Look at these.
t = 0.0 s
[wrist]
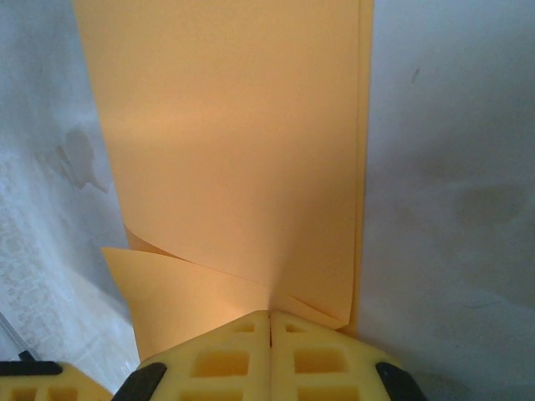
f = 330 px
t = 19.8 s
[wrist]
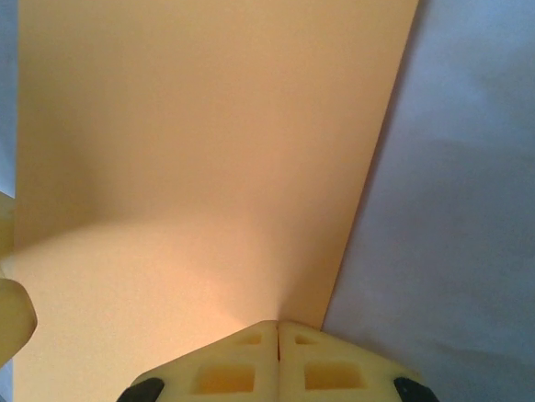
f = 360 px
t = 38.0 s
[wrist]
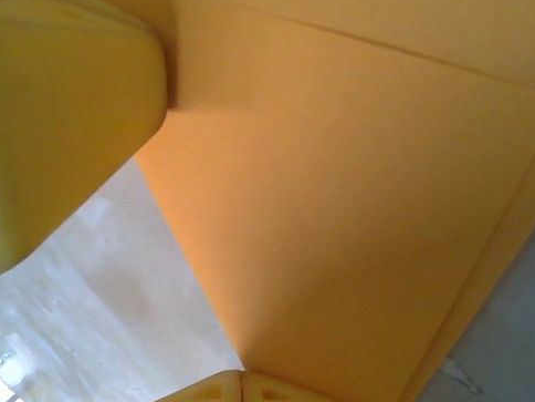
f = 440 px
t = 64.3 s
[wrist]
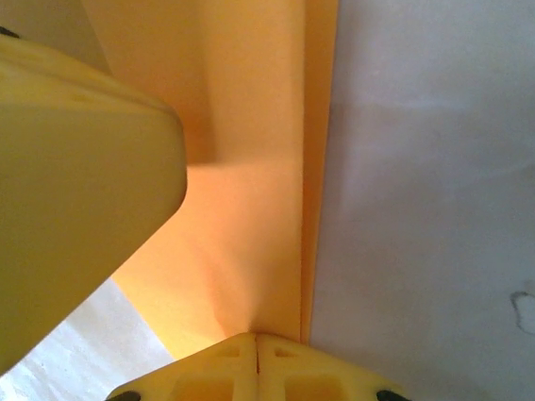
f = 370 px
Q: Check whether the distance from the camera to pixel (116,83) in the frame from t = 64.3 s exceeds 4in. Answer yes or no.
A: no
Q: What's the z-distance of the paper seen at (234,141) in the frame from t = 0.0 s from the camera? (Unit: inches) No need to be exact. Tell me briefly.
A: 3in or so.
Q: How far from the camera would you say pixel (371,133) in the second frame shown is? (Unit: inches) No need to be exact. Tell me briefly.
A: Close to 3in.
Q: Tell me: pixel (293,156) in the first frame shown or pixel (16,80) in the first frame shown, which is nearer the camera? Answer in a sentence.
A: Pixel (293,156) in the first frame shown is in front.
